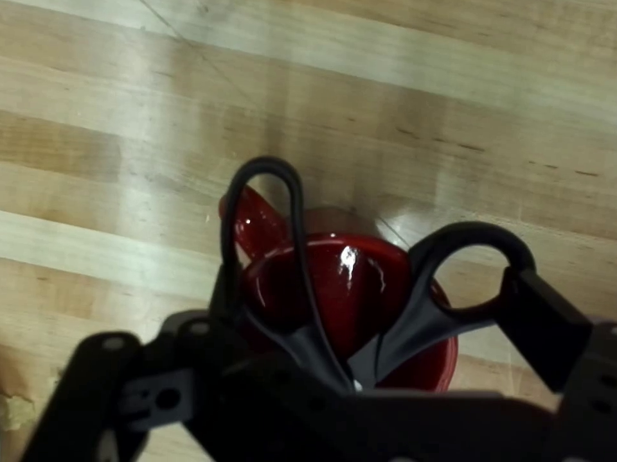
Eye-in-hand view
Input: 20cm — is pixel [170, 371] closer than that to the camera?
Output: Yes.
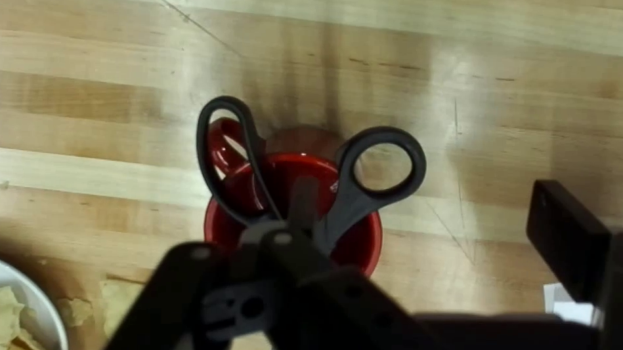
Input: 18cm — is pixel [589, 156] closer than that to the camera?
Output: No.
